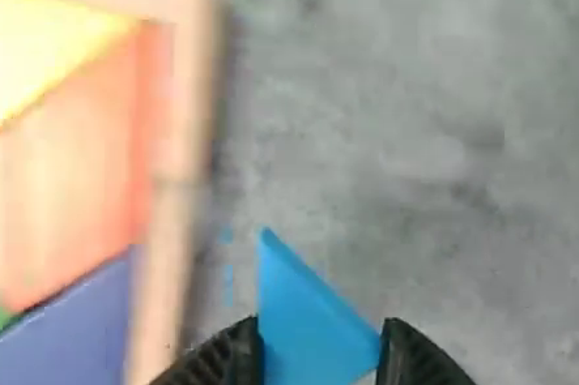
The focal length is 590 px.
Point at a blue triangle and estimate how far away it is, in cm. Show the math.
Pixel: (320, 347)
Opposite edges: (261, 334), (376, 332)
Span in the image = √((376 − 261)² + (334 − 332)²) = 115 px
True span ≈ 2.3 cm
Depth = focal length × true span / span in the image = 590 × 2.3 / 115 = 11.8 cm
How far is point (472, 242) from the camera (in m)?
0.14
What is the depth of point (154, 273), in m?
0.14
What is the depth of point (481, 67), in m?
0.13
